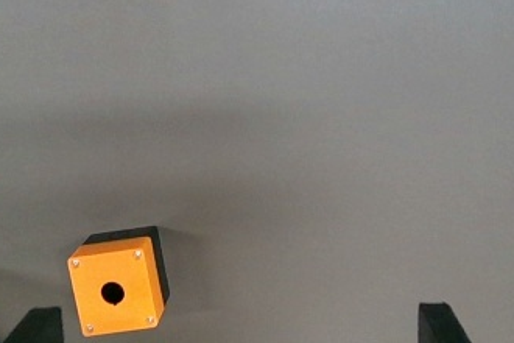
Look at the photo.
Q: fingertips to the orange box located at <116, 268>, forward component along the tool axis only?
Options: 0.887 m | 0.374 m | 0.576 m | 0.242 m
A: 0.374 m
Q: Work out how far left or right the orange box located at <116, 268> is from the claw.
Options: 0.136 m to the right | 0.136 m to the left
A: 0.136 m to the left
